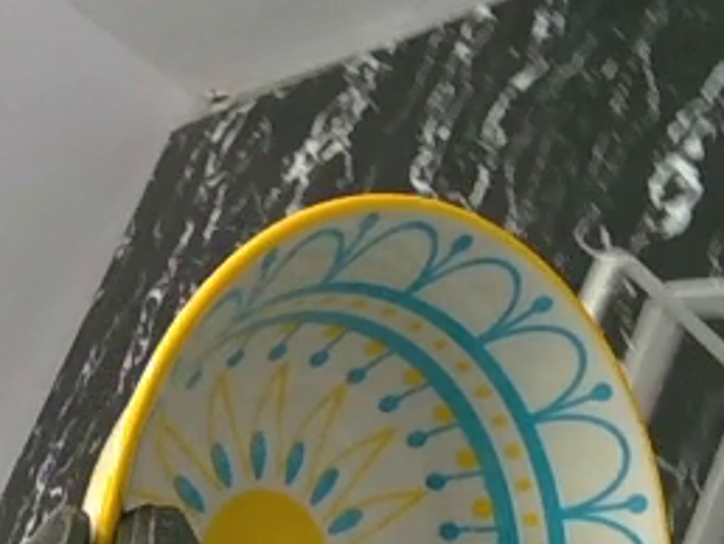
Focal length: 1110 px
Question: Measure how much further back the surface at x=127, y=228 is relative to the surface at x=537, y=534. Use millimeters. Digits only.
Answer: 780

Question: How much extra distance from the camera does the surface at x=579, y=99 have compared with the surface at x=714, y=169? Use millimeters. Digits only.
Answer: 97

Question: Which is farther out, the surface at x=172, y=200 or the surface at x=520, y=7?
Answer: surface at x=172, y=200

Question: Find out if the surface at x=122, y=486 is farther than 200 millimeters from the camera
Write 1 for yes and 0 for no.
Answer: 0

